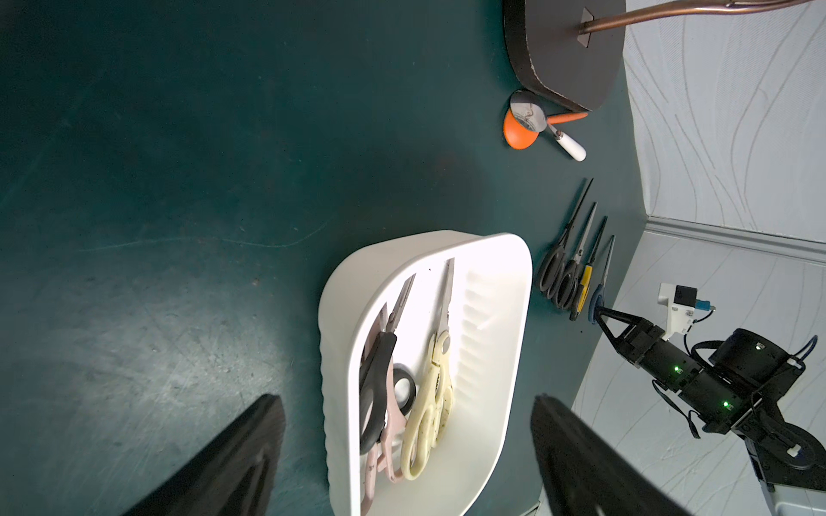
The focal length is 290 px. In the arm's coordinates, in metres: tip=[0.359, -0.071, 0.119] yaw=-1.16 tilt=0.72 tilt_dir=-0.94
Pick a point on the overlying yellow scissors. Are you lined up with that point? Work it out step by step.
Overlying yellow scissors: at (434, 398)
Going straight down, the gripper lands at: (347, 350)
Gap right in the picture ≈ 0.100 m
Gap up in the picture ≈ -0.121 m
Picture right, in the arm's axes = (cos(yaw), sin(yaw)) = (cos(-1.16), sin(-1.16)) = (0.399, -0.917)
Picture up, in the arm's axes = (-sin(yaw), cos(yaw)) = (0.917, 0.399)
Move = gap right × picture right + gap up × picture up = 0.100 × (0.399, -0.917) + (-0.121) × (0.917, 0.399) = (-0.071, -0.140) m
Target = tip + move = (0.359, -0.071) + (-0.071, -0.140) = (0.288, -0.211) m
Distance to move = √((-0.071)² + (-0.140)²) = 0.157 m
Lined up (within 0.02 m)? 0.157 ≥ 0.02, so no
